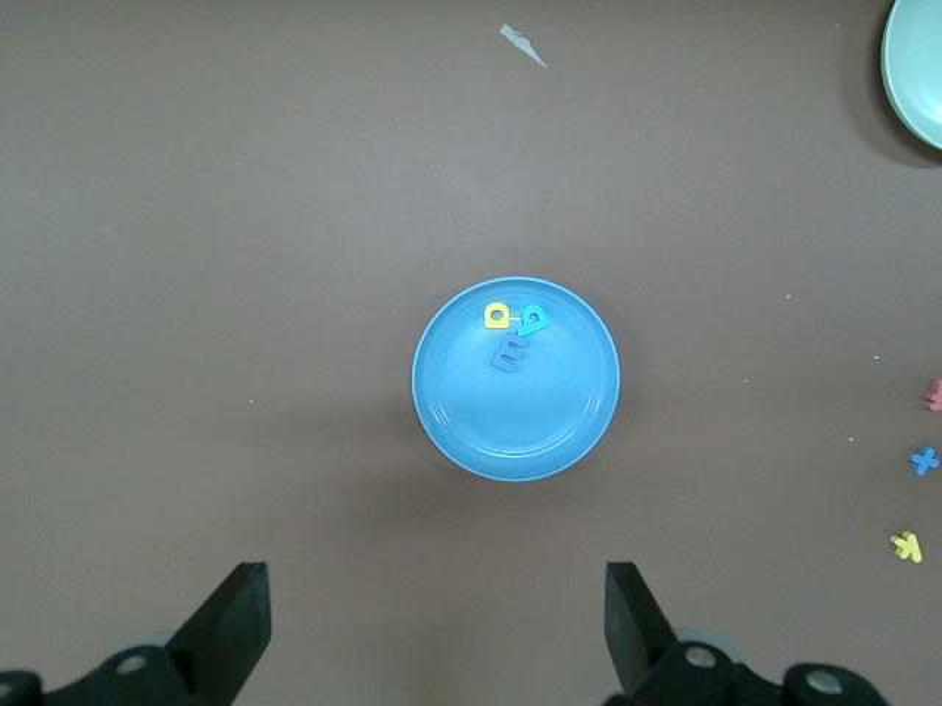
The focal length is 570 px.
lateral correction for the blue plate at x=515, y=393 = right
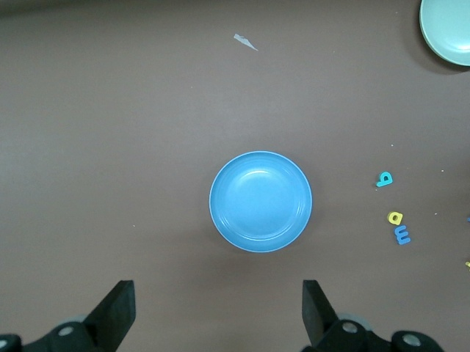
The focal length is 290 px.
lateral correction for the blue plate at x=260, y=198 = right
